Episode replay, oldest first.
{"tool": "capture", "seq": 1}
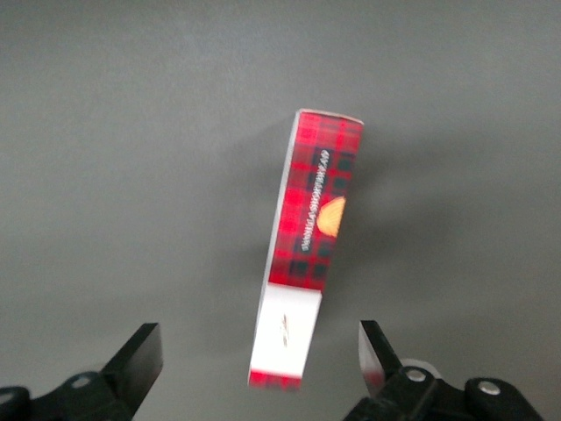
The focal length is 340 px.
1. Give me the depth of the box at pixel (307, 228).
The box at pixel (307, 228) sits about 0.241 m away.
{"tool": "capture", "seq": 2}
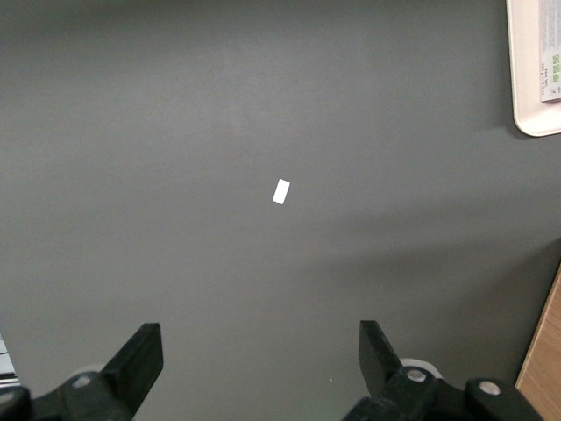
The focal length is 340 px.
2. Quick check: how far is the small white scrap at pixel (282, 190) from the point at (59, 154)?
It's about 0.387 m.
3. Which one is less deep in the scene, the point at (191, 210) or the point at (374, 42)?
That's the point at (374, 42).
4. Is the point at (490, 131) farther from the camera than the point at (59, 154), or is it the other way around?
The point at (59, 154) lies farther out.
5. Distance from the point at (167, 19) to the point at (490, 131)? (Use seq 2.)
Best guess: 0.510 m.
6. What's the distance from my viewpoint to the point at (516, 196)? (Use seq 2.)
0.511 m from the camera.
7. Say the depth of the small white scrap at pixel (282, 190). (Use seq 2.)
Around 0.549 m.
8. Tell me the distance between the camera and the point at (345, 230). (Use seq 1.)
The point at (345, 230) sits about 0.332 m away.
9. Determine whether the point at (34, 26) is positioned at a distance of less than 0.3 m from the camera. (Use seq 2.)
no
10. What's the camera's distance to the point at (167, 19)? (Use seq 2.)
The depth is 0.512 m.
